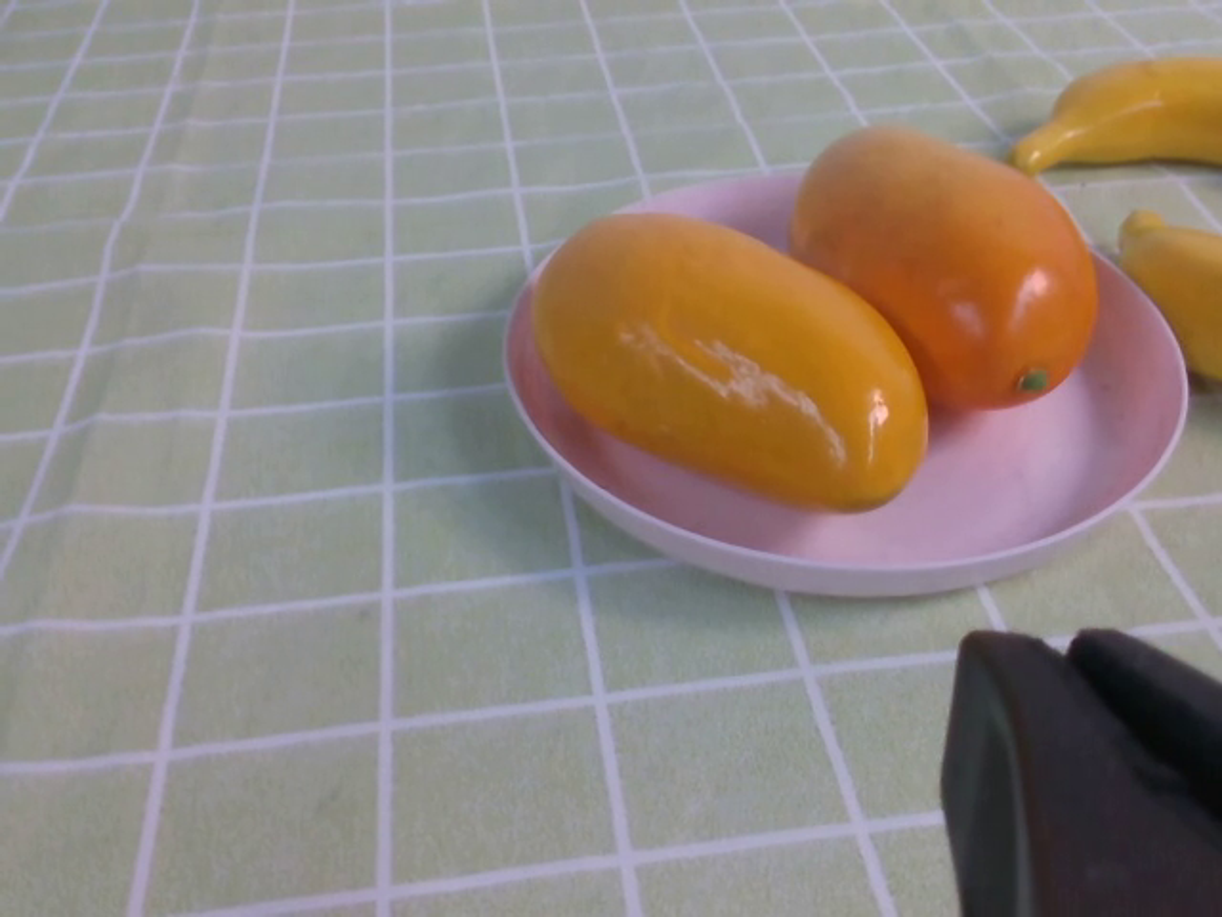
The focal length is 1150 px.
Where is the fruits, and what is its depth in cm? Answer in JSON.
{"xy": [726, 356], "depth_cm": 26.7}
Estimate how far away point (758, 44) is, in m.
0.522
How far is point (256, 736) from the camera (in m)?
0.253
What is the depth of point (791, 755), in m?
0.245
